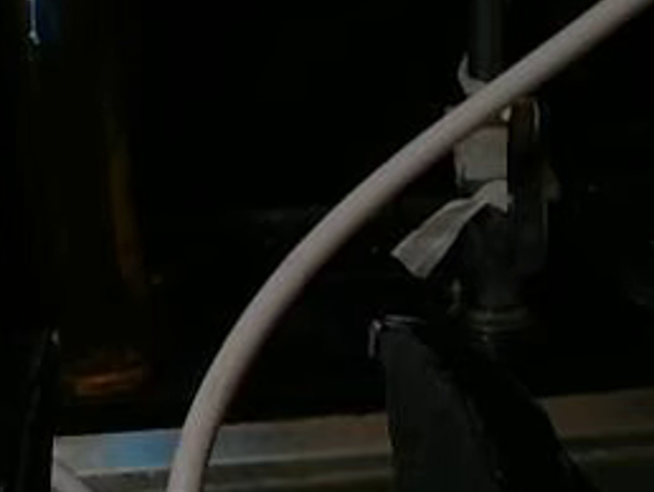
depth of the surface at (x=275, y=277)
Tell me briefly.

Around 381 millimeters.

Tell me how far into the scene the surface at (x=67, y=79) sits, measured from the camera. Tell me briefly.

Close to 469 millimeters.

Need depth of the surface at (x=482, y=483) from the camera. Tell me briefly.

About 85 millimeters.

Range to the white hose near (x=346, y=226)? Tell me briefly.

About 391 millimeters.

